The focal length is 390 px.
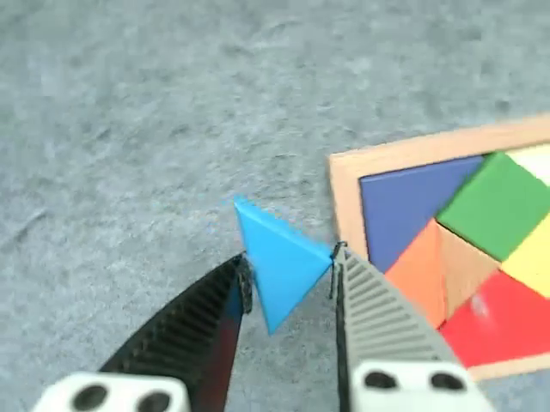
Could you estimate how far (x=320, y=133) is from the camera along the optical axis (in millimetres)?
157

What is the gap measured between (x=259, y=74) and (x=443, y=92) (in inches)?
2.84

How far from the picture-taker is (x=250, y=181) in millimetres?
163

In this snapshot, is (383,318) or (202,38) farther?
(202,38)

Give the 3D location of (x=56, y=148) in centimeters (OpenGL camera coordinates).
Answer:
(-8.9, 2.4, -15.9)

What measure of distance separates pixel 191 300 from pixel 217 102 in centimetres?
8.3

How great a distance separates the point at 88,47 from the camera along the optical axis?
0.147m

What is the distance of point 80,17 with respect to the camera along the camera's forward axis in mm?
144

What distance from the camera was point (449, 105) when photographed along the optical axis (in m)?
0.153

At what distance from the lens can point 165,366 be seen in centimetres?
8.2

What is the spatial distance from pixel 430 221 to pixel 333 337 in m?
0.073

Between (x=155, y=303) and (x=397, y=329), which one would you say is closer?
(x=397, y=329)

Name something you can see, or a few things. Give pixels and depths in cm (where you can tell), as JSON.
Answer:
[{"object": "blue triangle", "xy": [277, 257]}, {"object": "wooden tray", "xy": [345, 201], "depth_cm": 15.6}]

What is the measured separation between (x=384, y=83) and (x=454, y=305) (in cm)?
9.9

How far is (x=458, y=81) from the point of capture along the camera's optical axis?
15.0 cm

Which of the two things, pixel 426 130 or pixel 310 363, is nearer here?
pixel 426 130

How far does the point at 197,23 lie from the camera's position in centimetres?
14.5

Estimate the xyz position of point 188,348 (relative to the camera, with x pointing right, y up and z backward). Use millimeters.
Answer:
(-19, -32, -88)
